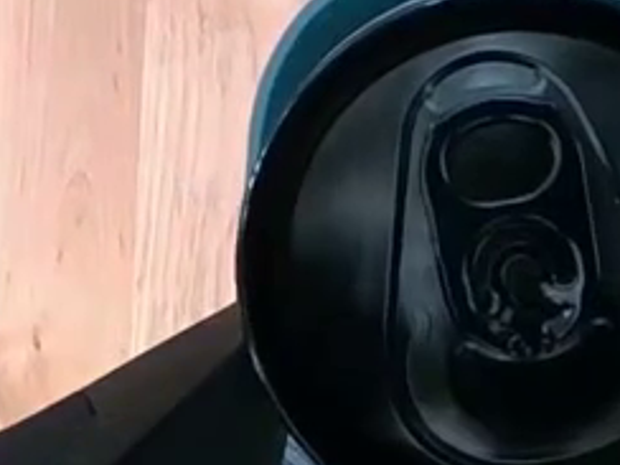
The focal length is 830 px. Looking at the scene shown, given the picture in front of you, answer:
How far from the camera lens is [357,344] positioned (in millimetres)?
87

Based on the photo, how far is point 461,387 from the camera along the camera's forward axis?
0.083m

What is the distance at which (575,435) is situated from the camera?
81 millimetres

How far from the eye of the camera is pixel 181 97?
9.98 inches

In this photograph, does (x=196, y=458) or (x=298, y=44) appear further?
(x=298, y=44)

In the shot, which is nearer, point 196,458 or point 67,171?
point 196,458

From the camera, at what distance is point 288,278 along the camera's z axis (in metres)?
0.089

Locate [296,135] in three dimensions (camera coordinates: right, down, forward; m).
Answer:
(-0.001, -0.010, 0.086)

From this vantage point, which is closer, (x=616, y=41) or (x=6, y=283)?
(x=616, y=41)

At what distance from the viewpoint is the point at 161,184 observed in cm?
26.1

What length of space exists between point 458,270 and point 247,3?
179mm

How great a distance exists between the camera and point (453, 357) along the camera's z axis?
0.083 meters

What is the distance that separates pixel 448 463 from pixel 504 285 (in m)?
0.019

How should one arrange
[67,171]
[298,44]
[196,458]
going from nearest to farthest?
[196,458] < [298,44] < [67,171]

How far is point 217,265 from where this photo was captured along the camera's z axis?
0.260 m

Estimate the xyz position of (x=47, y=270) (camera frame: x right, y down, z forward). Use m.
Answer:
(-0.080, 0.011, 0.277)

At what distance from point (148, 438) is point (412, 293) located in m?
0.029

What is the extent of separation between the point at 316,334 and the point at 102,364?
0.664 ft

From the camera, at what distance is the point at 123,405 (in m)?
0.076

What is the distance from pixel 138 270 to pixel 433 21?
19.8cm

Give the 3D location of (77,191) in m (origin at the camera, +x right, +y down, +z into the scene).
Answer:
(-0.069, -0.013, 0.269)

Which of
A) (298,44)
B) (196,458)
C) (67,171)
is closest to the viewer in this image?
(196,458)
